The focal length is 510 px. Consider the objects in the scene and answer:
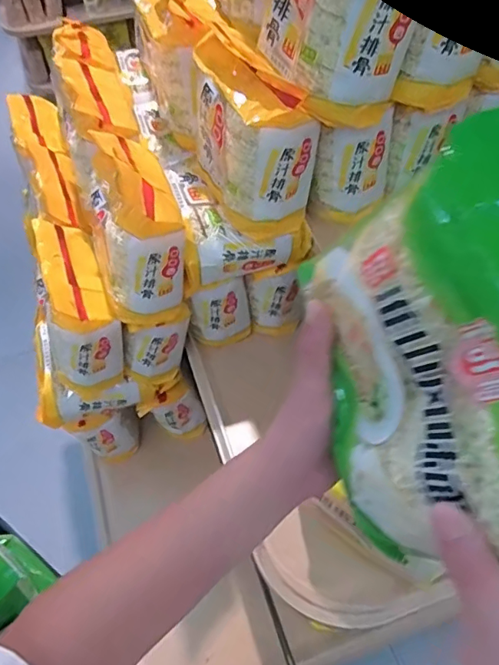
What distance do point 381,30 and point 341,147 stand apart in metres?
0.145

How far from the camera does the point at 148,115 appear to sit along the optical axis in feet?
2.682

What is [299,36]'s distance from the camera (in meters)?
0.525

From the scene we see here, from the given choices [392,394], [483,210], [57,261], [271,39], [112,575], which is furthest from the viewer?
[57,261]

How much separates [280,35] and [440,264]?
0.438m

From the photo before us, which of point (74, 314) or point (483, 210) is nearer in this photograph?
point (483, 210)

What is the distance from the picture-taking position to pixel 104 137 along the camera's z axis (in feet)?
2.195

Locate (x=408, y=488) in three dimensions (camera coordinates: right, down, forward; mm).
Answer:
(89, 87, 286)

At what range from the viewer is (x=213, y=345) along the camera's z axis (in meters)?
0.849

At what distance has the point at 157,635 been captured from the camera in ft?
1.314

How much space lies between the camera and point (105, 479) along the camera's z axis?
1.032 meters

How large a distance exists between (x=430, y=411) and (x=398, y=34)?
0.390 metres

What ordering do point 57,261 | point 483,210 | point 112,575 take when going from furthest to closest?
point 57,261 > point 112,575 > point 483,210

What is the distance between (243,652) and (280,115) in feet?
2.567

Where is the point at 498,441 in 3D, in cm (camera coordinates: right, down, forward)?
(10.8, 4.7, 22.1)

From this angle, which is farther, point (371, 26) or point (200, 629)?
point (200, 629)

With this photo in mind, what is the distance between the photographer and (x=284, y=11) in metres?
0.538

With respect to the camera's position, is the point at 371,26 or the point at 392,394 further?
the point at 371,26

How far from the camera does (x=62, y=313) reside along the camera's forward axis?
0.662 metres

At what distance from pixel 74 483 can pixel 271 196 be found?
2.140 meters

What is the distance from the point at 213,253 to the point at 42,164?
0.372 meters

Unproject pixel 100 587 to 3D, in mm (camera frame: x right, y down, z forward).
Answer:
(-111, 190, 382)

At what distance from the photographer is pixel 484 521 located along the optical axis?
0.233m
